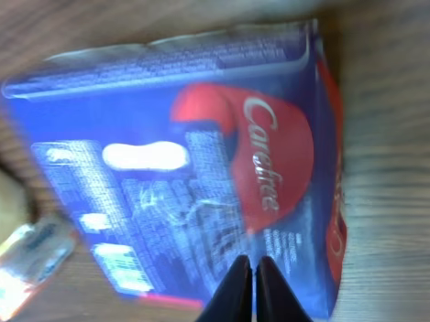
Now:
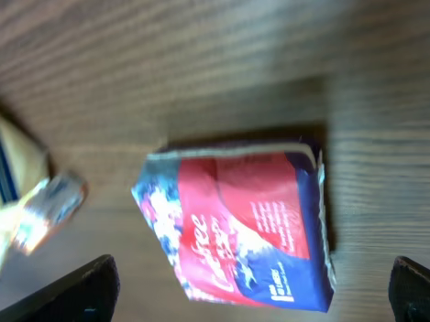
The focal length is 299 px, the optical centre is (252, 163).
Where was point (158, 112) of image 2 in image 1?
hidden
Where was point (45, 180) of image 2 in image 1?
[23, 227]
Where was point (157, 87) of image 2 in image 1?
hidden
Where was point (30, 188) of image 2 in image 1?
[3, 240]
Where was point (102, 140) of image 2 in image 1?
hidden
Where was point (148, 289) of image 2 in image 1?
out of view
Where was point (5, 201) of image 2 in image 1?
out of view
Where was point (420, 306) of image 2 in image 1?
on the gripper
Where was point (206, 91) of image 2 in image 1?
hidden
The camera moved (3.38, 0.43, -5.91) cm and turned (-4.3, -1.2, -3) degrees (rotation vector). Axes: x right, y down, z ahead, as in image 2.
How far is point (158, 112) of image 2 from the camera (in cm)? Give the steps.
Match in image 1: hidden, so can't triangulate
Depth: about 21.8 cm
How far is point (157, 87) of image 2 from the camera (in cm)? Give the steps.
Match in image 1: hidden, so can't triangulate
Depth: about 20.7 cm
